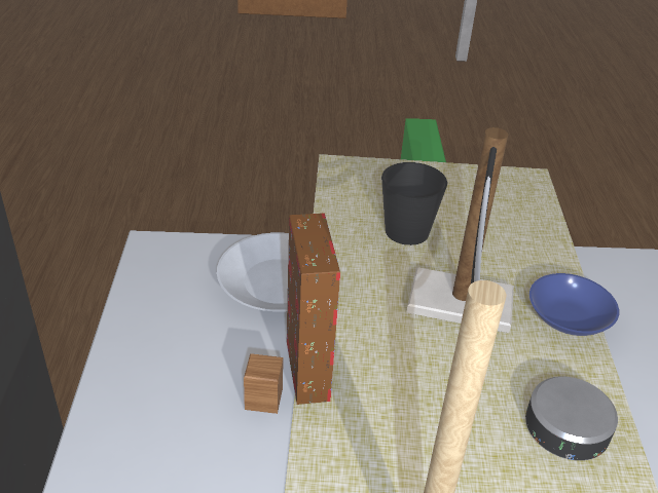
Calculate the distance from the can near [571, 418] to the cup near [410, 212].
Approx. 33.2 centimetres
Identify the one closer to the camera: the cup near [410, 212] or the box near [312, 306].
The box
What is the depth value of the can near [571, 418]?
Approx. 73.8 centimetres
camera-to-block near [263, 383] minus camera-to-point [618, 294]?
Approx. -20.2 centimetres
